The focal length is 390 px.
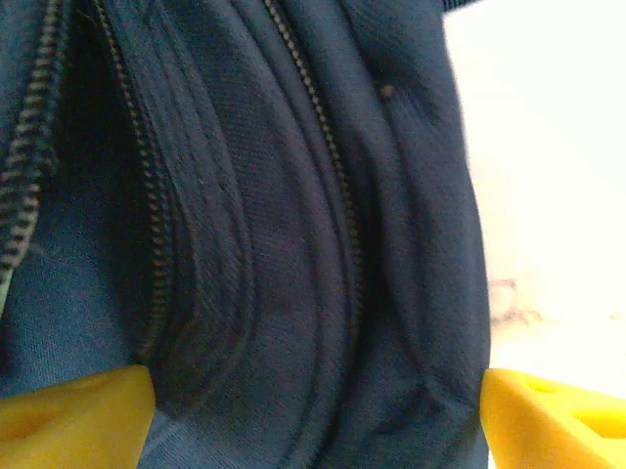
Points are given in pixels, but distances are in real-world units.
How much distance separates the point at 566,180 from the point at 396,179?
0.153 feet

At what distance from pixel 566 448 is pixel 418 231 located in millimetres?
45

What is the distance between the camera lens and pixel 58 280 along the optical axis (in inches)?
3.61

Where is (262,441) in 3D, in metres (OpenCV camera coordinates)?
(-0.012, 0.050, 0.094)

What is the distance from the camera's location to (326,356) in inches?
3.50

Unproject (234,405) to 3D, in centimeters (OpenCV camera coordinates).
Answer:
(-1.9, 4.1, 9.2)

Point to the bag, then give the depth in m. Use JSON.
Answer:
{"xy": [293, 244], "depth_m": 0.086}

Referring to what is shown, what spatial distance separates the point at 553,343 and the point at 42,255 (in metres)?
0.129

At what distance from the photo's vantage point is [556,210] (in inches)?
3.80

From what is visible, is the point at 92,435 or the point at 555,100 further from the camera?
the point at 555,100

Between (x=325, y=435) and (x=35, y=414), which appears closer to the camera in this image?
(x=35, y=414)

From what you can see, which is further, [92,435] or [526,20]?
[526,20]

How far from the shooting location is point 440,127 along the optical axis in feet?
0.266

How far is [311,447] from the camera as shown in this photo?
3.67 inches

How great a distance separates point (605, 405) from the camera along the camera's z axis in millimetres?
71

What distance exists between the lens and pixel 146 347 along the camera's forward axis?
0.094 metres

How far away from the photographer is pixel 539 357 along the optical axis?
10.2 cm

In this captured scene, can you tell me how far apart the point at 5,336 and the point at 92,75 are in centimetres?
6.5
